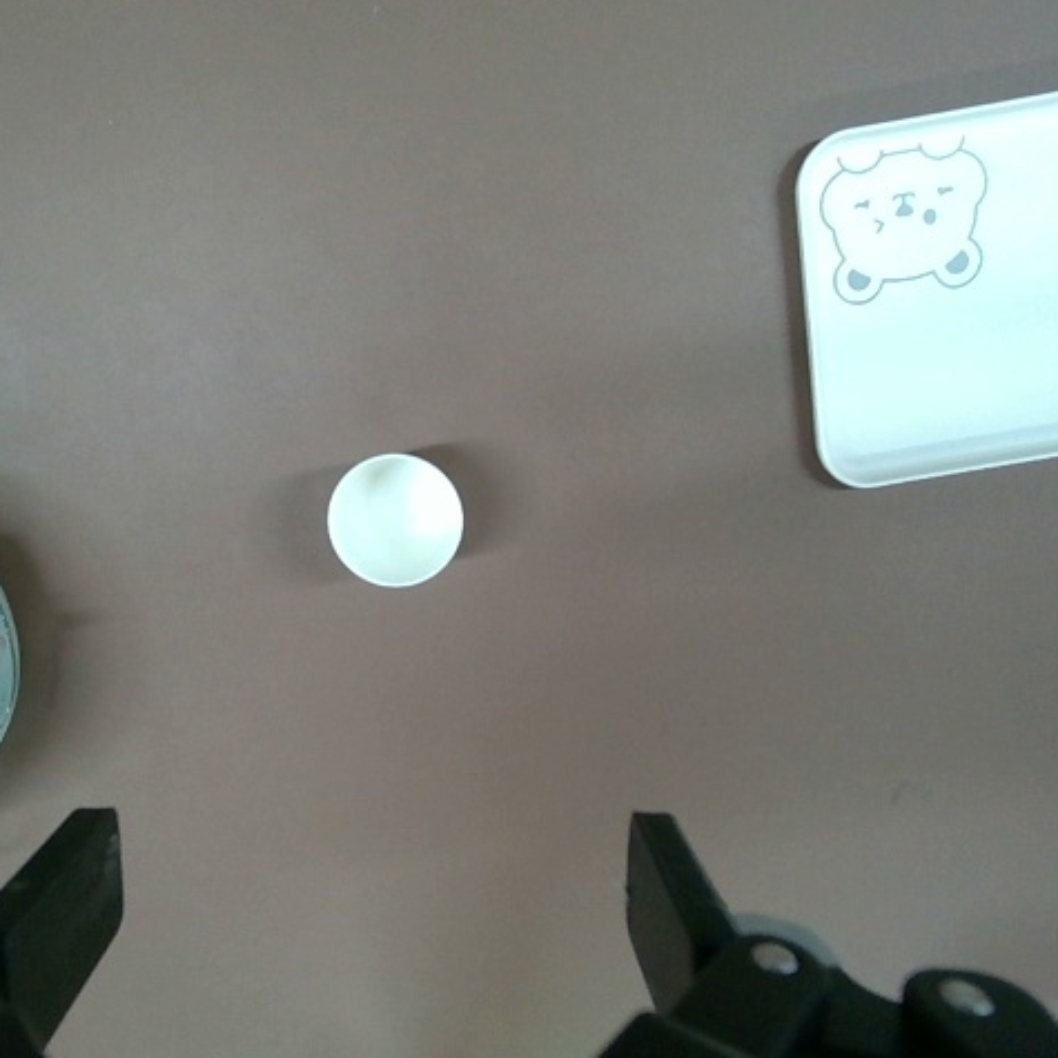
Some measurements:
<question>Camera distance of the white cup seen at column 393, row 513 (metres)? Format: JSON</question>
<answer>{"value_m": 0.492}</answer>
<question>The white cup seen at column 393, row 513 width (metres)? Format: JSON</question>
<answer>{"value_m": 0.076}</answer>
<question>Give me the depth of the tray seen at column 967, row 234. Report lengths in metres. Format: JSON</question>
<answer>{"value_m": 0.536}</answer>
